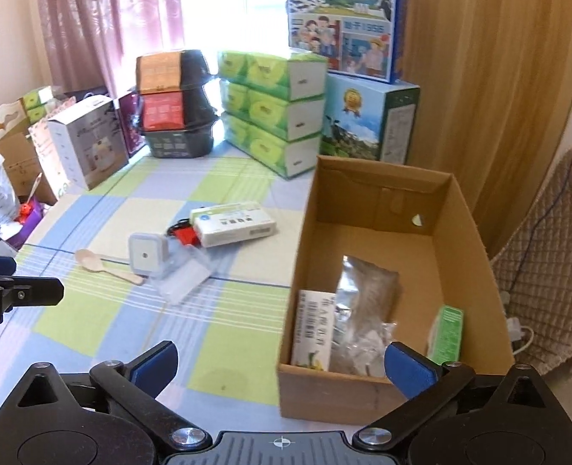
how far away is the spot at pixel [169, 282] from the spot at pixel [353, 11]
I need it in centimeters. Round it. ~57 cm
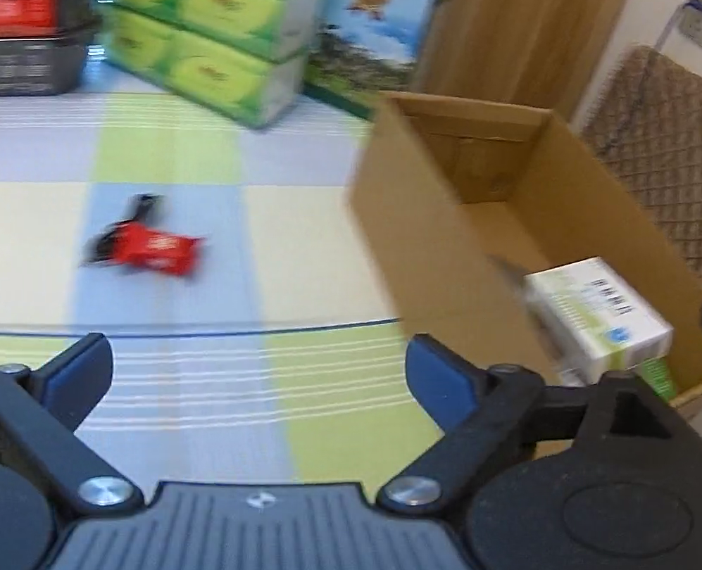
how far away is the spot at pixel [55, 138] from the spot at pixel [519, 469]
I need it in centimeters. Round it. ~54 cm
